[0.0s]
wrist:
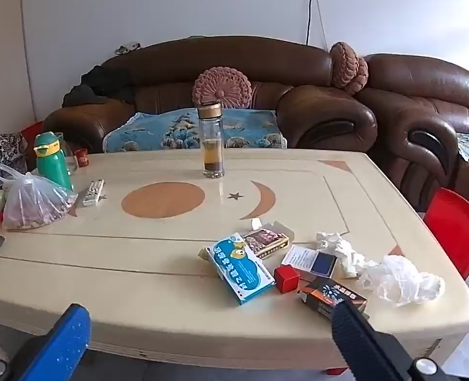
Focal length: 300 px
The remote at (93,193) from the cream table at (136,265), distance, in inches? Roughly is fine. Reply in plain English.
Best guess: 13in.

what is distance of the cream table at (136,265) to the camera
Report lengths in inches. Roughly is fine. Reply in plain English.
Somewhere near 20in.

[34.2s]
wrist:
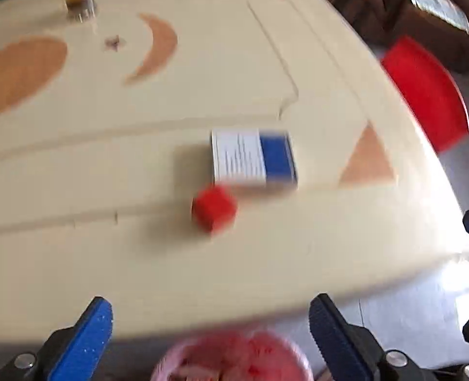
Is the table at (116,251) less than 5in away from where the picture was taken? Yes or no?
no

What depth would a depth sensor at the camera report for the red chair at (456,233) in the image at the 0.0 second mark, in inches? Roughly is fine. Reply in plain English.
Depth: 25in.

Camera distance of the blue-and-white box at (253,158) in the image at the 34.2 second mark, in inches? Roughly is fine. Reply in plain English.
Somewhere near 12in.

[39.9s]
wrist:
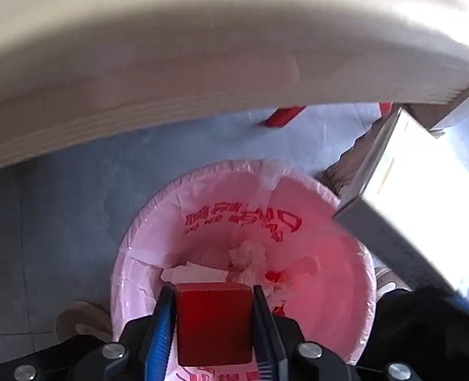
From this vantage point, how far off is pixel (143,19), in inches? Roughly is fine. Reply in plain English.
4in from the camera.

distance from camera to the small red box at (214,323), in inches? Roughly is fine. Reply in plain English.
Roughly 4in from the viewpoint.

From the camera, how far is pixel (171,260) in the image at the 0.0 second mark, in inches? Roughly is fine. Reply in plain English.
Looks like 20in.

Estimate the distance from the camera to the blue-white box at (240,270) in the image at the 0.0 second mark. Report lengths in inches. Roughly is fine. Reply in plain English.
Approximately 17in.

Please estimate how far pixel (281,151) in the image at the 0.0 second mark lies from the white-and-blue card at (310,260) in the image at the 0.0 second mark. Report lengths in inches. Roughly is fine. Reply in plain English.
24in or so.

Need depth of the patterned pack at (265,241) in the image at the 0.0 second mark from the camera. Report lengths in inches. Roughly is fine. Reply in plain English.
About 21in.

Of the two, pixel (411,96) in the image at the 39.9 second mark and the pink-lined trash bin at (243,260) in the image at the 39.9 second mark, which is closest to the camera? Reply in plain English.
It's pixel (411,96) in the image at the 39.9 second mark.

